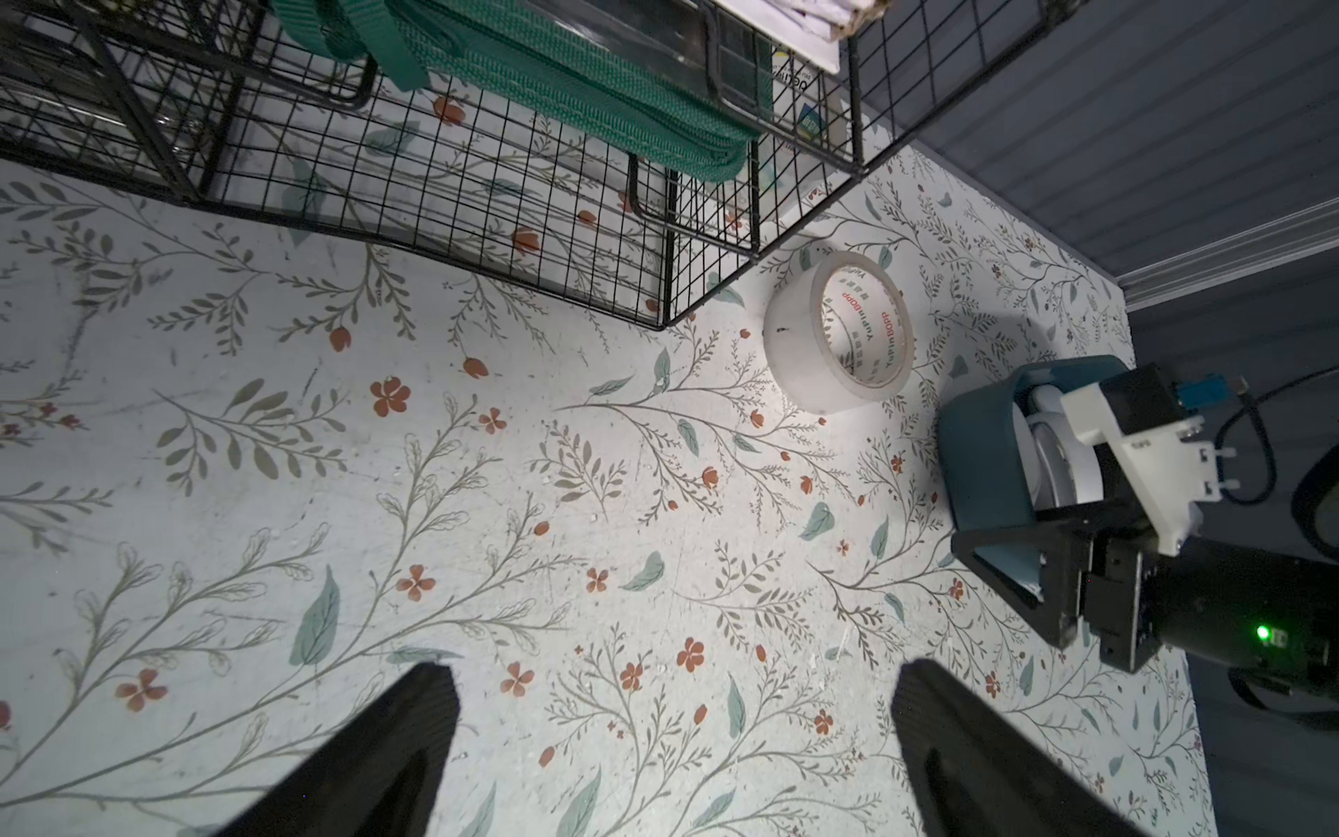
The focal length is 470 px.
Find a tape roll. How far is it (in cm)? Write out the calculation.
Pixel: (853, 300)
Opposite edges: (764, 348), (907, 312)
Size in the image = sqrt((907 - 764)^2 + (348 - 312)^2) = 147 px
Actual size: about 10.6 cm
Depth = focal length * actual size / size in the image = 470 * 10.6 / 147 = 33.9 cm
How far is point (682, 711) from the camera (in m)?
0.250
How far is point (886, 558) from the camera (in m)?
0.338
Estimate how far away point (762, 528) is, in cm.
29.6
